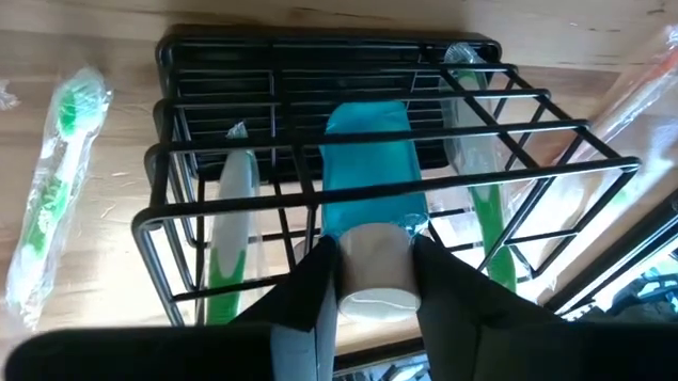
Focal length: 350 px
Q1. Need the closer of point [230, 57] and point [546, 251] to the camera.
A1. point [230, 57]

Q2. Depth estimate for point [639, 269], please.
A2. approximately 51.8 centimetres

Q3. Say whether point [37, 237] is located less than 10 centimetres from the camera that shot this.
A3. no

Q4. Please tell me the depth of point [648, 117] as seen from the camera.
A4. approximately 27.1 centimetres

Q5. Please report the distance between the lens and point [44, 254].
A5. approximately 19.5 centimetres

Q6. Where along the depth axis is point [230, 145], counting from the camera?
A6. approximately 10.1 centimetres

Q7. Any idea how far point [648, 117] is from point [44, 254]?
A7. approximately 43.0 centimetres

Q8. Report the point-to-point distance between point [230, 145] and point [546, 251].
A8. approximately 42.3 centimetres

